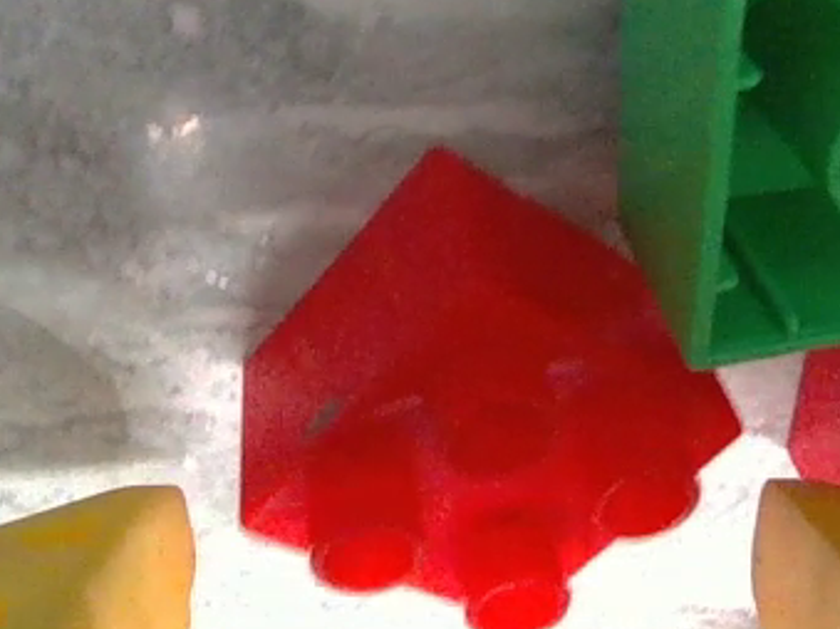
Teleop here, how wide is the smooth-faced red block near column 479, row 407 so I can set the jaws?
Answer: 3.4 cm
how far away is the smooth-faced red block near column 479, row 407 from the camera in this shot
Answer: 7.3 cm
